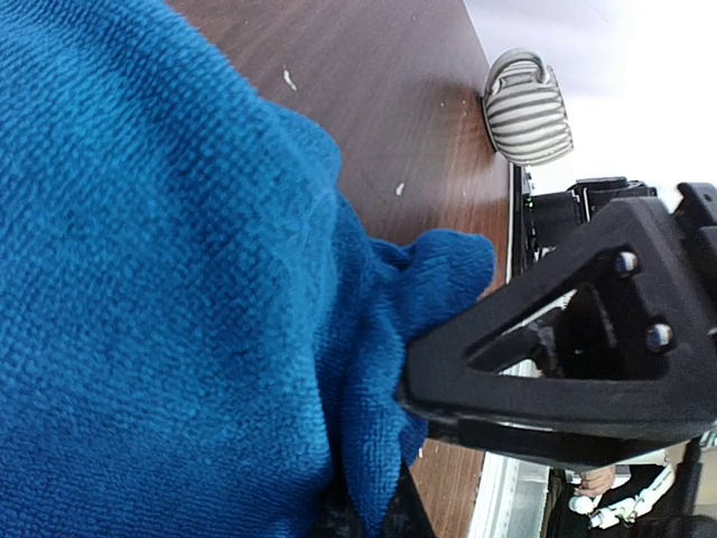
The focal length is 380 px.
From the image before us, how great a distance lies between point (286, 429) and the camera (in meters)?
0.069

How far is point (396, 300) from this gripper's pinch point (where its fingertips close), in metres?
0.048

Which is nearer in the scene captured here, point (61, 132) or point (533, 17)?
point (61, 132)

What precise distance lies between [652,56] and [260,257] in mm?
603

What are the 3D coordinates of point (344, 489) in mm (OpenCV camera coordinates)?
(-5, 46, 75)

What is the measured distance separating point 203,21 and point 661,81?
60.7 cm

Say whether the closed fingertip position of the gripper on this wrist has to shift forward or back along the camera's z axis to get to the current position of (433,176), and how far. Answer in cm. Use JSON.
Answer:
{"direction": "forward", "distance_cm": 9.5}

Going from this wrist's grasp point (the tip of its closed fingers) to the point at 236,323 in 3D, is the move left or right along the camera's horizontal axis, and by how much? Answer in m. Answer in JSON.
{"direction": "left", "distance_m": 0.024}

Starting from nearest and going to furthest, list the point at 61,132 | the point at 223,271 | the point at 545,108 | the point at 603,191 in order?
the point at 61,132 → the point at 223,271 → the point at 545,108 → the point at 603,191

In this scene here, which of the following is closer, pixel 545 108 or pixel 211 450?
pixel 211 450

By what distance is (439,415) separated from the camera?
3.28 inches

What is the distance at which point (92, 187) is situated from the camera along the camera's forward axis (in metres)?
0.043

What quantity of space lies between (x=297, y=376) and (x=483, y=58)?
0.457 metres

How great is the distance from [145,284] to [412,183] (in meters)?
0.134

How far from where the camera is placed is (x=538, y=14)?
37.8cm

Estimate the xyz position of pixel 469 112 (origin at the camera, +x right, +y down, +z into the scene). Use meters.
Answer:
(0.083, -0.136, 0.279)

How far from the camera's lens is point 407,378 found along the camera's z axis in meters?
0.086

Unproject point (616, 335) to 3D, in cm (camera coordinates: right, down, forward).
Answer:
(6.6, 1.5, 8.5)

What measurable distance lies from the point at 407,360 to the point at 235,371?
4.2 cm

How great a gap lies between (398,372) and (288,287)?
0.120 ft

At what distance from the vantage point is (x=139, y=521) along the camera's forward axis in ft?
0.177

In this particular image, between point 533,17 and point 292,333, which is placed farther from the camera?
point 533,17

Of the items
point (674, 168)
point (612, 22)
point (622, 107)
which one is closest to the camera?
point (612, 22)

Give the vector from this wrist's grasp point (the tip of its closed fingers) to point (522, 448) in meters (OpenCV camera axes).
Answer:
(0.050, 0.003, 0.017)

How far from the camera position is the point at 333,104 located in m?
0.118

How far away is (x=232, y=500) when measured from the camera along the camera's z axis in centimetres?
6.7

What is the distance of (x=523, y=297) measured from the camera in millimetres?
88
